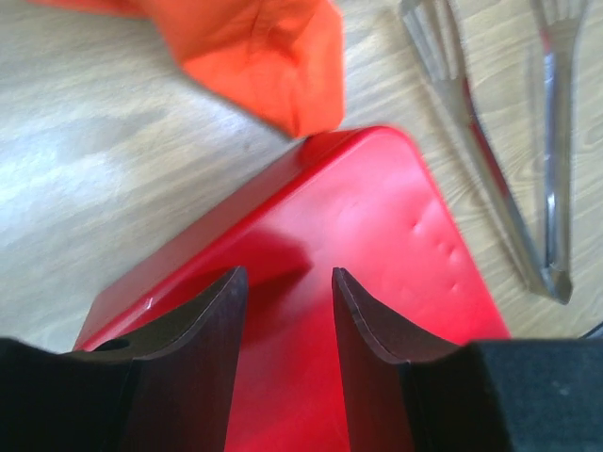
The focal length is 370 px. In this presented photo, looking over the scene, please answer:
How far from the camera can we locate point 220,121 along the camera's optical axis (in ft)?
0.659

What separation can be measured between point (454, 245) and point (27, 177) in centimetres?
21.1

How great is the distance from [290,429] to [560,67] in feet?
0.963

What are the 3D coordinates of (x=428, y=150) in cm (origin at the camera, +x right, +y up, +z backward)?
(8.6, 5.6, -25.4)

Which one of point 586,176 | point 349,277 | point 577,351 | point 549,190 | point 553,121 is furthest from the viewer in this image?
point 586,176

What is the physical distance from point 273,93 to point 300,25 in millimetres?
44

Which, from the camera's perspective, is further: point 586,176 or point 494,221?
point 586,176

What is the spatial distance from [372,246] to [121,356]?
0.125m

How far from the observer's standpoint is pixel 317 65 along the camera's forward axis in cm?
20.4

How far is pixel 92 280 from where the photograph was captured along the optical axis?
19.2 centimetres

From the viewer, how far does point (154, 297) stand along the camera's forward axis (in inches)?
5.58

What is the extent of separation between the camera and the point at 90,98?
177mm

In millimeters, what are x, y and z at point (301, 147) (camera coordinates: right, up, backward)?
(-1, 46, -206)

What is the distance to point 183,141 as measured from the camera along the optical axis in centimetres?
19.6

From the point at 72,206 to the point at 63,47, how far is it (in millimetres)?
74

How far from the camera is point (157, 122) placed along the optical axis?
190 mm

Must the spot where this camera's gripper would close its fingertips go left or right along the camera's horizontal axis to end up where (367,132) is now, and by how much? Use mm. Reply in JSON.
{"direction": "right", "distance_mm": 35}

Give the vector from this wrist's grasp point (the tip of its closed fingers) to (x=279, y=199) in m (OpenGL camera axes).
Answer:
(-0.004, 0.032, -0.005)

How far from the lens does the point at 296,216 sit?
0.156 meters

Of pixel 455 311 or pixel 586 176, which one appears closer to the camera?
pixel 455 311

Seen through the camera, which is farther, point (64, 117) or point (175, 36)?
point (64, 117)

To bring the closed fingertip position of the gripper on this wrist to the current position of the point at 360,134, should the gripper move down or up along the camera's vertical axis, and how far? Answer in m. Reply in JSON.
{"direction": "up", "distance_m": 0.061}

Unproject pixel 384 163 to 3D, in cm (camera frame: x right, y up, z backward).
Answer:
(3.6, 3.0, -16.6)

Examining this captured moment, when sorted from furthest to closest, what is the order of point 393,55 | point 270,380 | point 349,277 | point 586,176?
point 586,176
point 393,55
point 270,380
point 349,277

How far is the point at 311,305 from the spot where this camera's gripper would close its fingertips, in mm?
24

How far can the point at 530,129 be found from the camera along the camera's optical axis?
0.287 metres

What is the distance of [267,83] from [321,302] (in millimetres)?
116
